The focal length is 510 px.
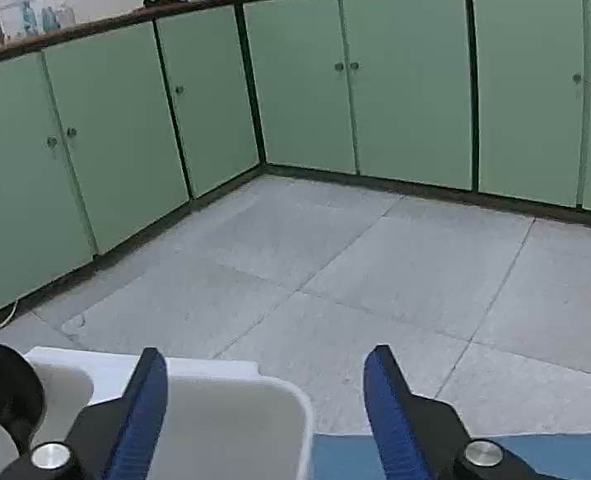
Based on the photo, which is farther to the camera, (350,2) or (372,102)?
(372,102)

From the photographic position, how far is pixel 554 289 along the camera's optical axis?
1202 millimetres

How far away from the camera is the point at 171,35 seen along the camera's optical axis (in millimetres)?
1648

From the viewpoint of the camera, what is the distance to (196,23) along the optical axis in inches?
67.95

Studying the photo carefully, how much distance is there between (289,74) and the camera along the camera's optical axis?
1.895m

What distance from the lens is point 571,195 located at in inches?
56.60

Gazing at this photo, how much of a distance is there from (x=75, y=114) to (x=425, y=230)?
1150 mm

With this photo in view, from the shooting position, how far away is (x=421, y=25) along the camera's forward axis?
1.488 meters

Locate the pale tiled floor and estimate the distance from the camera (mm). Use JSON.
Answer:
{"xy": [513, 292], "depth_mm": 1226}

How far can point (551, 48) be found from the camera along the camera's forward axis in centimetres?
126.7

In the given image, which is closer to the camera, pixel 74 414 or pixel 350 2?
pixel 74 414

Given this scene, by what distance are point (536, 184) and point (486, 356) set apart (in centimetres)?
72.6

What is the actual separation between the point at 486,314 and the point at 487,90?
726mm

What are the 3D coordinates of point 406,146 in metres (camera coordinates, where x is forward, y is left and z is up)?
(1.743, -0.394, 0.330)

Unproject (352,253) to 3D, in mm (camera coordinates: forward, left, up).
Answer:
(1514, -172, -40)

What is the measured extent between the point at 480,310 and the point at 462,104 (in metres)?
0.711

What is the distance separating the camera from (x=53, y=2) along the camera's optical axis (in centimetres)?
173.7

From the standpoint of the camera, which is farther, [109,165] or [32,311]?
[109,165]
